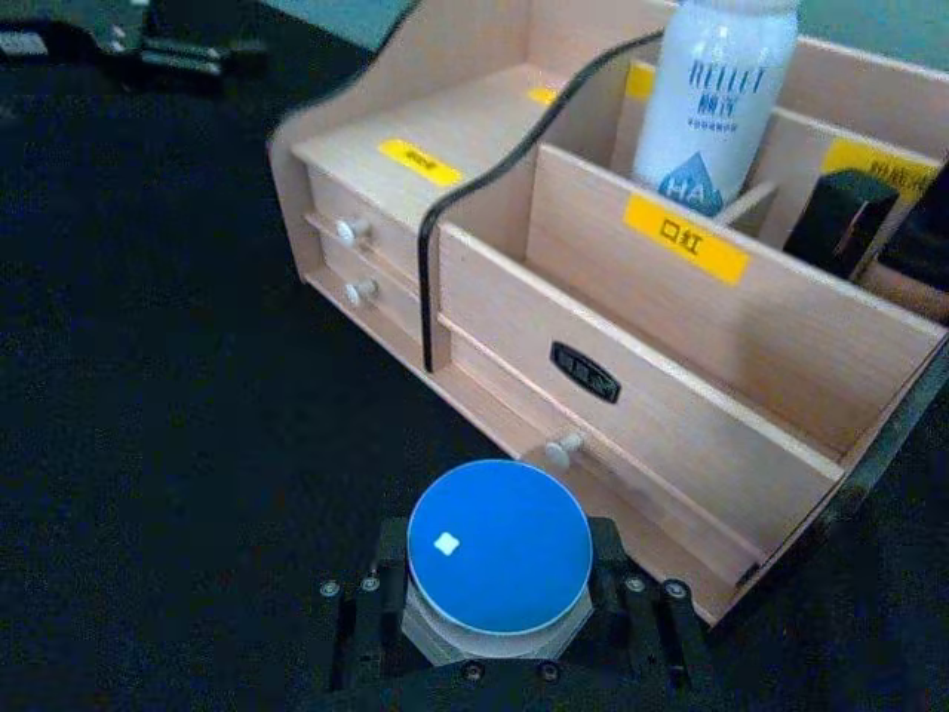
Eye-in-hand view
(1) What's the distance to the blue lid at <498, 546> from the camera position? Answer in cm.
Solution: 15.2 cm
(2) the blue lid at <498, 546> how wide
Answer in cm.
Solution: 4.7 cm
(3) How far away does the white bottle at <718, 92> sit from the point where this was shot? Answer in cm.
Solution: 19.6 cm
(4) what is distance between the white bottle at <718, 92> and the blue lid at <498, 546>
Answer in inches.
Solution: 6.5 in
